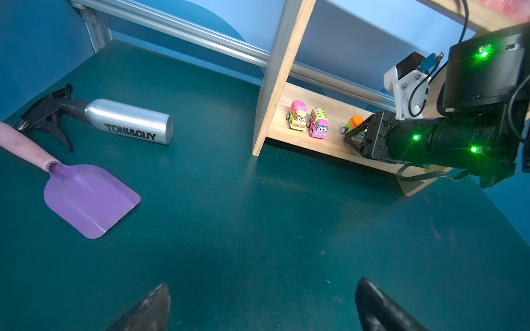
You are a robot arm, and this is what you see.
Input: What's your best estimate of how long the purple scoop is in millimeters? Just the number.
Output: 102
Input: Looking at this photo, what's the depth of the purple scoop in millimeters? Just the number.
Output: 220
